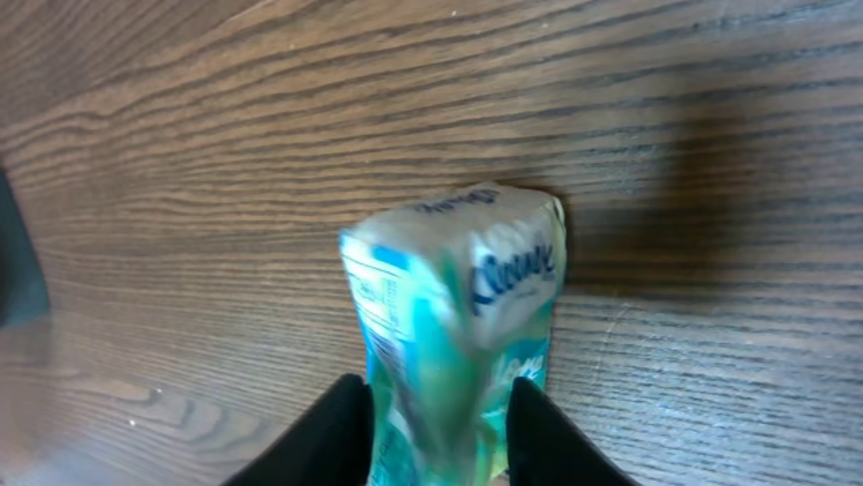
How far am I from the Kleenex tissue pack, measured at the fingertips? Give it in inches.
Distance from the claw tips to the Kleenex tissue pack is estimated at 1.5 inches.
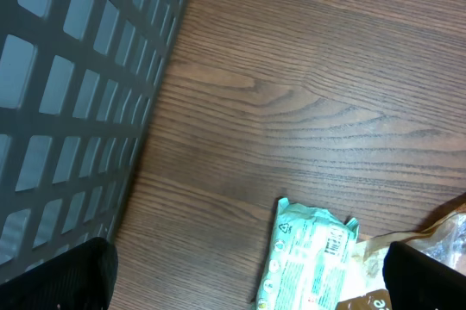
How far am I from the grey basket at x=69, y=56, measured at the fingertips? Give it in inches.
Distance from the claw tips to the grey basket is estimated at 4.7 inches.
